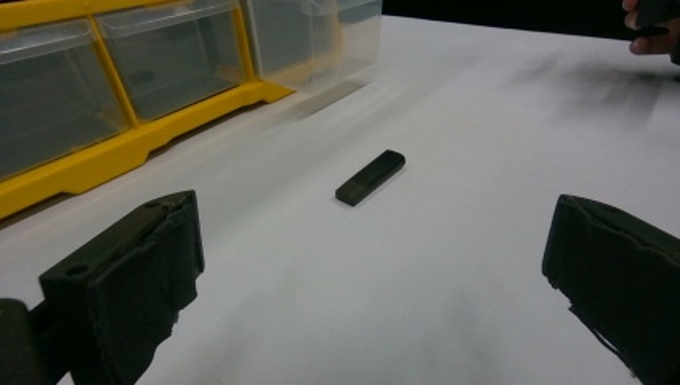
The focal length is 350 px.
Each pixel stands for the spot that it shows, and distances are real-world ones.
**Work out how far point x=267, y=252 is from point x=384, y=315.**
My estimate is 7.5 cm.

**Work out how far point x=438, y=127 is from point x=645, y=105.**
My estimate is 20.3 cm.

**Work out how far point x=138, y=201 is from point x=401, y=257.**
My estimate is 18.4 cm.

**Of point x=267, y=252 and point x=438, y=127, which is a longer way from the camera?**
Point x=438, y=127, by depth.

